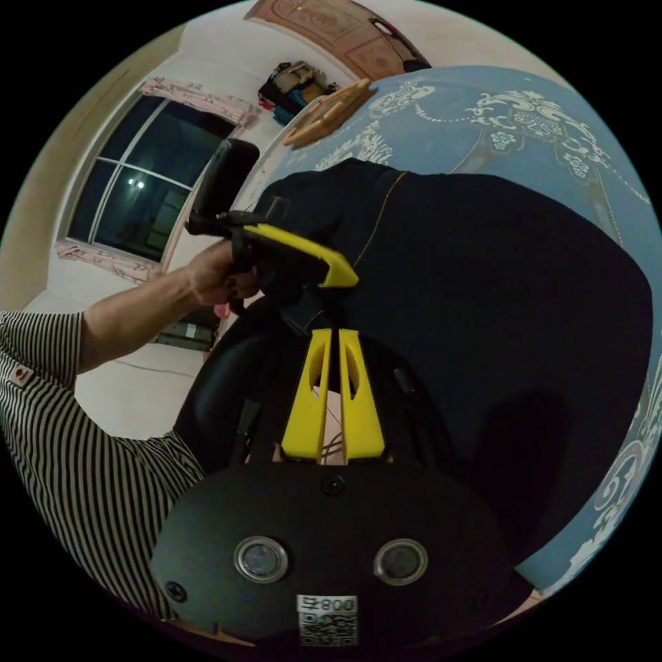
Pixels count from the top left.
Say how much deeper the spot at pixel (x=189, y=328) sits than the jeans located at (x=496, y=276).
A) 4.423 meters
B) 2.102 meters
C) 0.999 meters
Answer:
B)
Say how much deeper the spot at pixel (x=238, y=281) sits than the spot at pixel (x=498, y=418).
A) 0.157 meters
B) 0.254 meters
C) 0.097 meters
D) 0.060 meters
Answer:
C)
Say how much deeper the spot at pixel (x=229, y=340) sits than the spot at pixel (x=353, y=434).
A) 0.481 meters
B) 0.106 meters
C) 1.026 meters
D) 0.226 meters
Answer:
D)
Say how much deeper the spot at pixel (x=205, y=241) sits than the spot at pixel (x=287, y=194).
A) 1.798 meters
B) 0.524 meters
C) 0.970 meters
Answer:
A)
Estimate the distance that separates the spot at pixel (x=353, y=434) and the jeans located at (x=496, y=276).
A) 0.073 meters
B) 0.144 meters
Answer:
B)
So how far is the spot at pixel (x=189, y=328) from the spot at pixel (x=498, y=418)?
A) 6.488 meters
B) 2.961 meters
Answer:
B)
